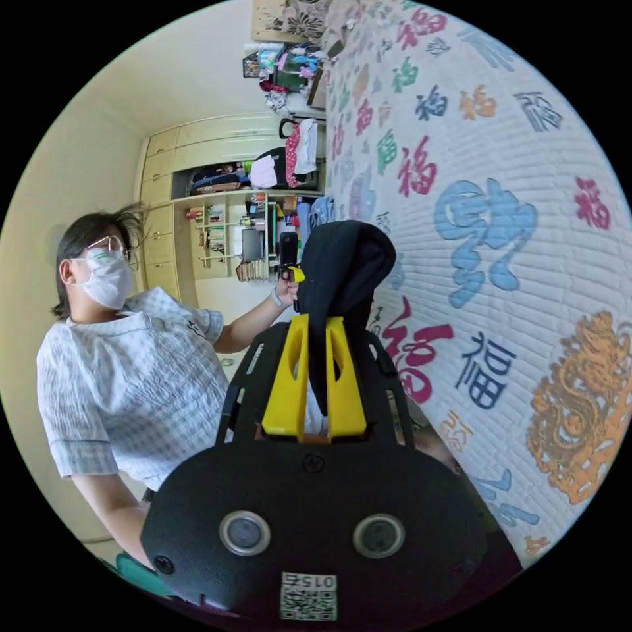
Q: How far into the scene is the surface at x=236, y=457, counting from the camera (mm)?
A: 44 mm
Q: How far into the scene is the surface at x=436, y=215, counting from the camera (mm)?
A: 219 mm
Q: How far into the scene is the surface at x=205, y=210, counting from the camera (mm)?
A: 2280 mm
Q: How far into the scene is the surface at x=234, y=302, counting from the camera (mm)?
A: 3137 mm
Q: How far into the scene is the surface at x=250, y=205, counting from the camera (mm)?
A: 2319 mm
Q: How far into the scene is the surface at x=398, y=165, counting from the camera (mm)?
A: 272 mm
